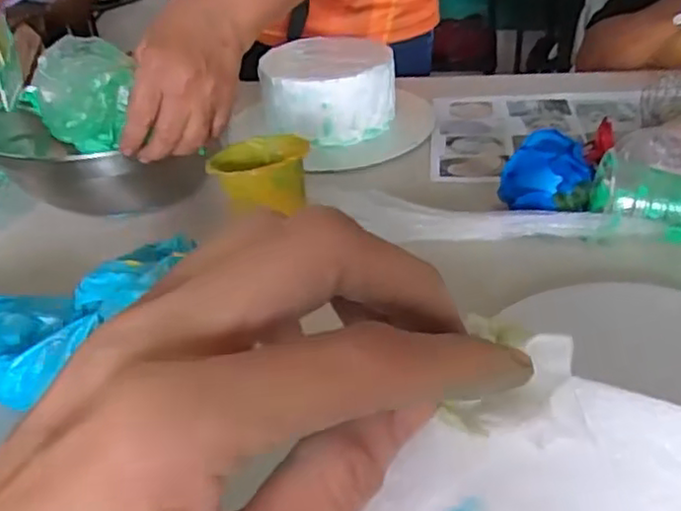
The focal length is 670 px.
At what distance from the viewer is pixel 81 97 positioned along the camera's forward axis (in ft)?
1.601

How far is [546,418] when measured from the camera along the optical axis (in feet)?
0.475

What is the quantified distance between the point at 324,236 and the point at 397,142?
62.9 cm

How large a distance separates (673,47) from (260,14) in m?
0.705

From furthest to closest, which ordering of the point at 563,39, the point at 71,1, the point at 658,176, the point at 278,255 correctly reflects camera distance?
the point at 563,39, the point at 71,1, the point at 658,176, the point at 278,255

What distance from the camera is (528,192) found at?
0.566m

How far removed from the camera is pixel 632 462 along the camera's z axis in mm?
145

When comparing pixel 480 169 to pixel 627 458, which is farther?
pixel 480 169

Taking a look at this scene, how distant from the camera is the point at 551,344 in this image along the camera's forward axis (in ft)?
0.505

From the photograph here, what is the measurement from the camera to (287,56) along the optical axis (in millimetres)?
751

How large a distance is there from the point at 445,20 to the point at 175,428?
221.3cm

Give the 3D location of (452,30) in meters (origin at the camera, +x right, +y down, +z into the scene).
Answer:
(0.358, -0.720, 2.130)

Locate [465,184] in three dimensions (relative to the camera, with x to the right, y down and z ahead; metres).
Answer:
(0.123, -0.070, 0.658)

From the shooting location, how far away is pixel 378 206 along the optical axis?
0.592 meters

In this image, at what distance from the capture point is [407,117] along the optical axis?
77.8cm

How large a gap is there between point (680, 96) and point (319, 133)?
1.323ft

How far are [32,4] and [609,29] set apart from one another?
0.801 meters

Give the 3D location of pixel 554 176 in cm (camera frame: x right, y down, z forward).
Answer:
(17.7, -6.6, 55.3)

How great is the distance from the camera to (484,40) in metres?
2.098

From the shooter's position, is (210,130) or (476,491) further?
(210,130)

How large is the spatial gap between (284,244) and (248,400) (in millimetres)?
32

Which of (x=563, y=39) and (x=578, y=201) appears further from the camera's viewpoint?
(x=563, y=39)

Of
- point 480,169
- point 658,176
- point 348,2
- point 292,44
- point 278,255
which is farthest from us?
point 348,2
